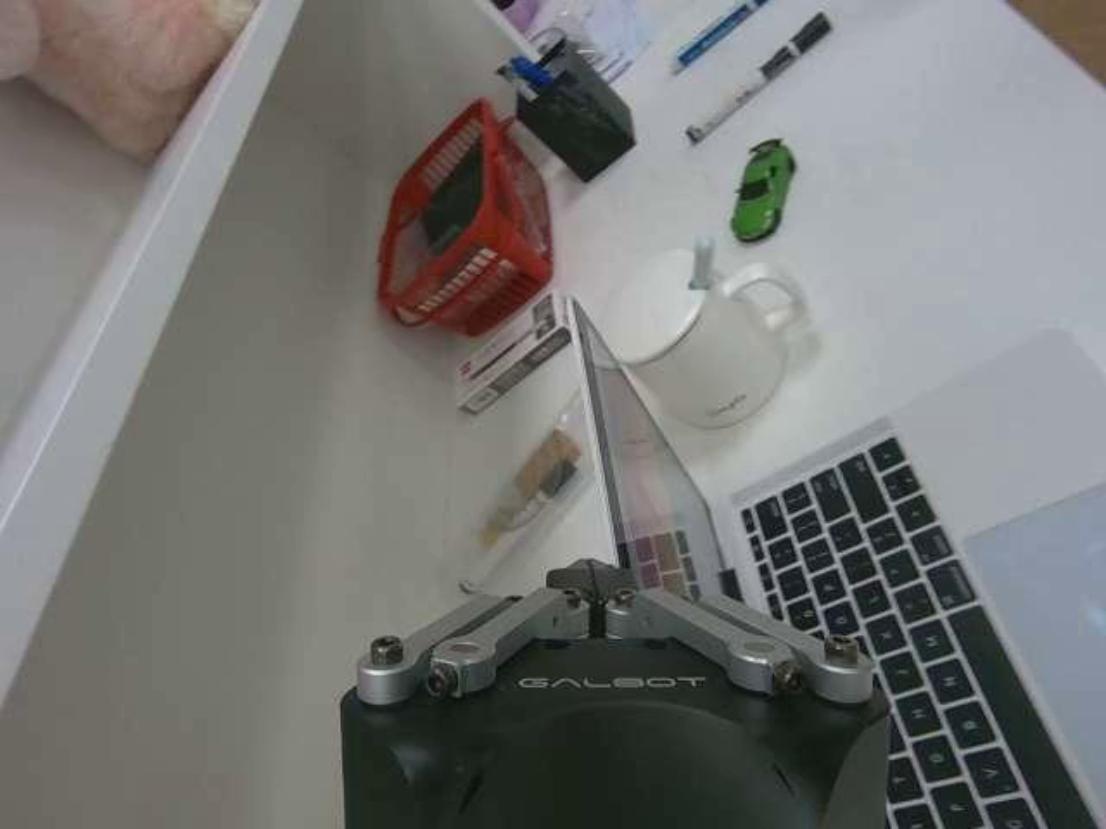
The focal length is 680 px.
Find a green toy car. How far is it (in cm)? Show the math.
Pixel: (764, 187)
Endpoints: (748, 243), (778, 138)
Size in pixels = sqrt((778 - 748)**2 + (243 - 138)**2) = 109 px
True size ~ 8.9 cm
Depth = focal length * true size / size in pixels = 680 * 8.9 / 109 = 55.5 cm
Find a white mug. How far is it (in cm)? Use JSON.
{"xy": [707, 354], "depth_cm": 41.5}
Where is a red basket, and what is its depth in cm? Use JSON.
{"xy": [467, 242], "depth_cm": 63.8}
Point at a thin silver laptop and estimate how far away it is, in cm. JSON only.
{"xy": [899, 570], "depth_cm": 34.5}
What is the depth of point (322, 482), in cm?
57.1
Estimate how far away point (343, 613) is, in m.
0.529
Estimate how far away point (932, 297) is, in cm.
40.6
